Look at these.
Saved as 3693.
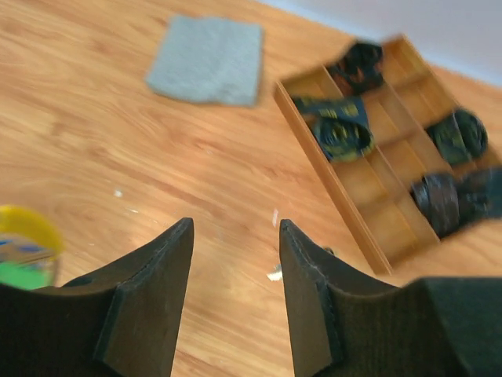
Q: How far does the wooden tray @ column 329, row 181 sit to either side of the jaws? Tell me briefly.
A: Best guess: 131 mm to the right.
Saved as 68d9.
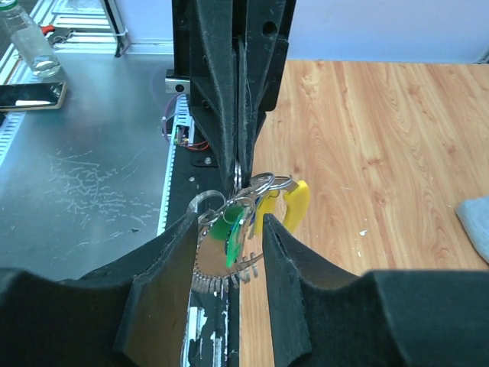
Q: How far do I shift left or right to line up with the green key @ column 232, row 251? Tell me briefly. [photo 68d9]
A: Approximately 1 mm to the right.
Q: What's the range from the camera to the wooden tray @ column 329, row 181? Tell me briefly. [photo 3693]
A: I'd say 470 mm.
